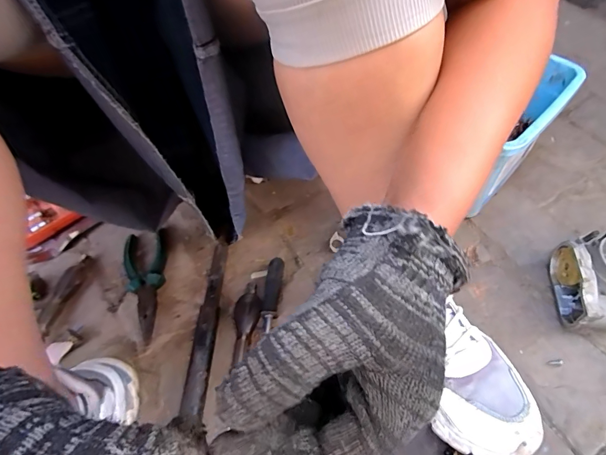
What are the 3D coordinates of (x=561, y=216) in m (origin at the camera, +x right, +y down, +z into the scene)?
(0.399, -0.016, 0.534)

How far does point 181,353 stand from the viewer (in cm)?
48.8

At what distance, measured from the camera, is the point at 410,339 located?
0.149m

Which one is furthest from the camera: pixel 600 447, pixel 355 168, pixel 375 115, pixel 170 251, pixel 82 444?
pixel 170 251

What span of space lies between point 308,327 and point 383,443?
2.07 inches

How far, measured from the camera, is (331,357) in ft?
0.469

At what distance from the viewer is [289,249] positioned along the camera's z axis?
566 mm

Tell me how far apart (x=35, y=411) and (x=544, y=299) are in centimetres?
52.2

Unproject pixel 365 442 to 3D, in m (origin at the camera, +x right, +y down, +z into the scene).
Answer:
(0.024, 0.081, 0.141)

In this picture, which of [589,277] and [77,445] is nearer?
[77,445]

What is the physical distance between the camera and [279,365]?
139 mm

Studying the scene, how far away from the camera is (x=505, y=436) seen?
0.283 metres

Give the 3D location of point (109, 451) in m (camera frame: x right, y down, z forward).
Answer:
(-0.062, 0.073, 0.134)

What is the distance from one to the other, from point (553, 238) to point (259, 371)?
20.87 inches

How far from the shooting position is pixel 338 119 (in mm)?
242

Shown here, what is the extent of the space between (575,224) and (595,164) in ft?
0.558

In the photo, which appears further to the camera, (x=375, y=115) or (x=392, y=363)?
(x=375, y=115)

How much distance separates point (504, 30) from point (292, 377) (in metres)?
0.241

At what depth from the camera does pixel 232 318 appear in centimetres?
51.2

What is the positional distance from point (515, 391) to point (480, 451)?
5.8cm

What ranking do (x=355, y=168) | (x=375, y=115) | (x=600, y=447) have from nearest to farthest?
(x=375, y=115) → (x=355, y=168) → (x=600, y=447)

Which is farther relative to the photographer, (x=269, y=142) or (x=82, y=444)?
(x=269, y=142)

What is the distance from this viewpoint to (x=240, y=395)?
141mm
